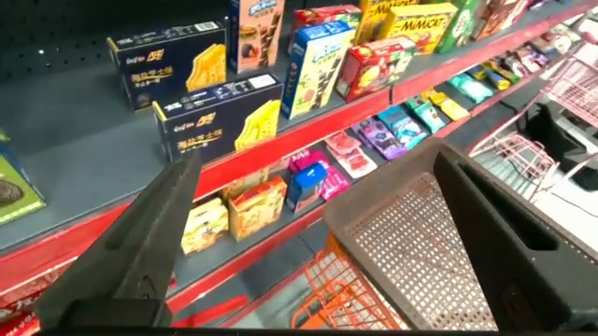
<question>Give me the depth of the surface at column 93, row 152. Give it in cm. Leave out the unit.</question>
<answer>43.4</answer>
<question>Is the surface at column 343, row 24 less than 68 cm from the camera?</question>
<answer>yes</answer>
<question>Please report the distance between the lens and the surface at column 462, row 268. Give it in cm. Leave out the unit.</question>
<answer>56.7</answer>
<question>Please report the distance between the lens and the surface at column 152, row 163. Give it in cm. Leave out the unit.</question>
<answer>43.7</answer>
